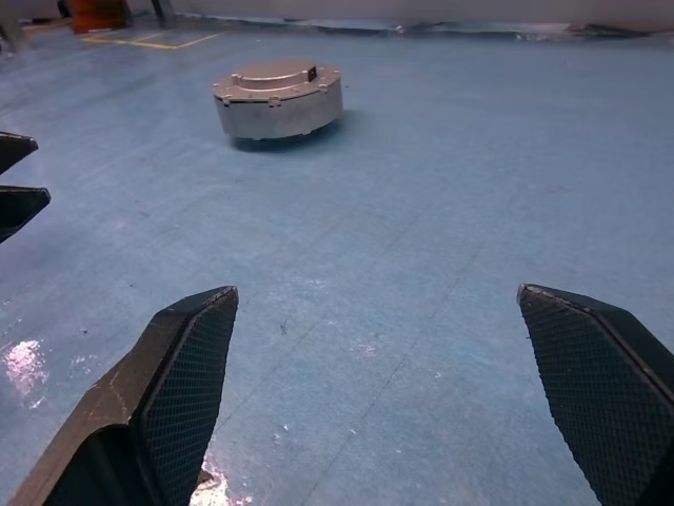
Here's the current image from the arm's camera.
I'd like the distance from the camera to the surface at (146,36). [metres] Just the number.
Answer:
0.804
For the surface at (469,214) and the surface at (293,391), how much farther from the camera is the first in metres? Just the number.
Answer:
0.081
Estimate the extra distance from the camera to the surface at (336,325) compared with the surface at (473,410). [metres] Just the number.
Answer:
0.037
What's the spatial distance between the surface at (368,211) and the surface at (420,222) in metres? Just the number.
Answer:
0.032
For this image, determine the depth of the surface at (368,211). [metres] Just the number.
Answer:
0.241
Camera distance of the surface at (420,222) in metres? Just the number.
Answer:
0.227
